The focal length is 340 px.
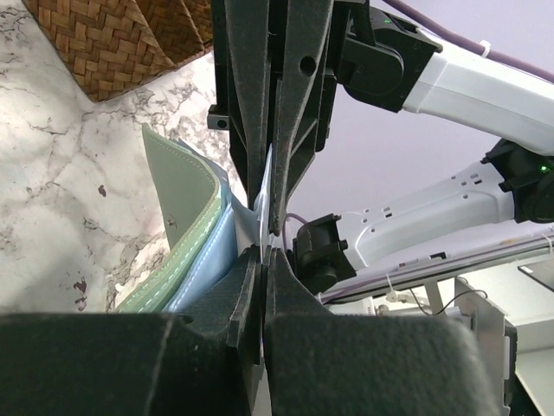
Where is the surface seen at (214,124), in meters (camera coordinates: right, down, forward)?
(-0.043, -0.057, 0.220)

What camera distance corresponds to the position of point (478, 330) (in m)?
0.786

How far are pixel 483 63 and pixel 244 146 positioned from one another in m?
0.222

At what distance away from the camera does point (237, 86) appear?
0.532 feet

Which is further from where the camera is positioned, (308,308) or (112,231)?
(112,231)

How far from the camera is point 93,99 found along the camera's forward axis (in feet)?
0.927

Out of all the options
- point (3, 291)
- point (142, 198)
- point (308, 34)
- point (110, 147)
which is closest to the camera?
point (308, 34)

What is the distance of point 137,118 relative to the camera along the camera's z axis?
13.48 inches

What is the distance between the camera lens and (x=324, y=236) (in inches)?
17.47

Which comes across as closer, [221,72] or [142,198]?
[221,72]

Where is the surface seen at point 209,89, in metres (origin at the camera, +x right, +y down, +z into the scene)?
(-0.118, -0.207, 0.572)

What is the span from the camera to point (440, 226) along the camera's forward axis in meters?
0.396

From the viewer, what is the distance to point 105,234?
0.840 feet

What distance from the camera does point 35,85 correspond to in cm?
23.4

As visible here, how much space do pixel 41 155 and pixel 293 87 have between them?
0.177 metres

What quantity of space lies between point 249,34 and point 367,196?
62.8 cm

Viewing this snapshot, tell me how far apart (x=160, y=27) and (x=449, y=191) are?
36.3cm
